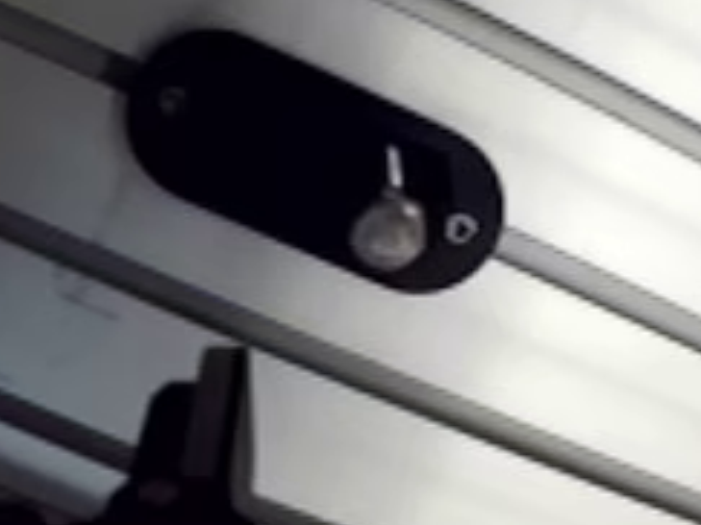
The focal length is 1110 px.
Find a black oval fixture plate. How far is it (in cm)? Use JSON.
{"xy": [263, 137], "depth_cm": 28.0}
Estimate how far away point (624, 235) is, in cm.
30.8
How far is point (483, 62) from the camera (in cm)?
29.4
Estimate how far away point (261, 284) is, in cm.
30.1
